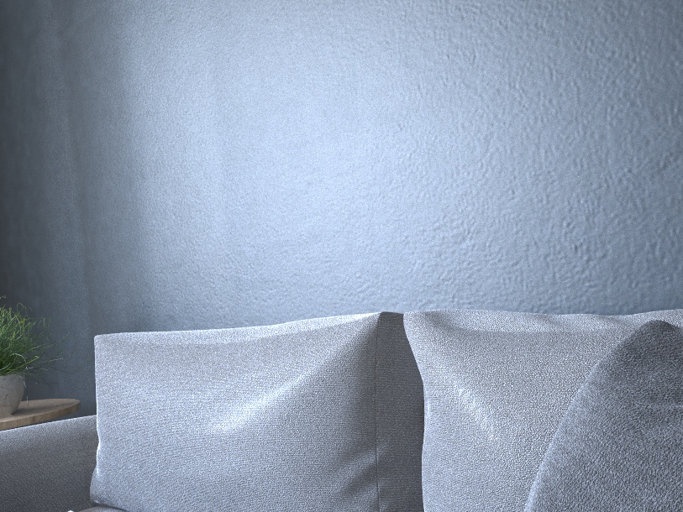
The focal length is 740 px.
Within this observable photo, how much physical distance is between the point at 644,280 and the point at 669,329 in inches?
15.0

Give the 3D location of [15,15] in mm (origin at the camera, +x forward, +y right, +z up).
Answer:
(2547, -1115, 823)

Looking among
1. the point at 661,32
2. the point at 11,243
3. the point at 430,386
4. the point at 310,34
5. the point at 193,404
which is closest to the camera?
the point at 430,386

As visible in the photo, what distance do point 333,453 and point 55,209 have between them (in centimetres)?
163

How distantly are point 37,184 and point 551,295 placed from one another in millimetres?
1857

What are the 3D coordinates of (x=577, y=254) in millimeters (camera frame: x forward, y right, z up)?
(1248, 392, 2)

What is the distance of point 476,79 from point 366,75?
26cm

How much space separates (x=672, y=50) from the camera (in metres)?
1.14

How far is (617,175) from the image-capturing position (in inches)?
47.3

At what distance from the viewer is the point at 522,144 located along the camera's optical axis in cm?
131

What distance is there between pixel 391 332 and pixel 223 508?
43 centimetres

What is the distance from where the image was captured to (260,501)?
47.0 inches

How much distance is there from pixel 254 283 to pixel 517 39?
820mm

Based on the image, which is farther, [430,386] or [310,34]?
[310,34]

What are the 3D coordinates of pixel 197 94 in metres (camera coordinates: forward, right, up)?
(1.90, -0.37, 0.41)

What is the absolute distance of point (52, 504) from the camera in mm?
1585

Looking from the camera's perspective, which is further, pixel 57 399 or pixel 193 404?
pixel 57 399

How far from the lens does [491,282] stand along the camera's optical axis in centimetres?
136

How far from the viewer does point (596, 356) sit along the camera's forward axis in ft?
2.88

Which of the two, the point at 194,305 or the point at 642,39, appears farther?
the point at 194,305

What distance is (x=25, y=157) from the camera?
2.53 metres

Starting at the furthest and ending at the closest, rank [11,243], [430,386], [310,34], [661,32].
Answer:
1. [11,243]
2. [310,34]
3. [661,32]
4. [430,386]

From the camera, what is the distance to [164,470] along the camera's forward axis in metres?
1.35
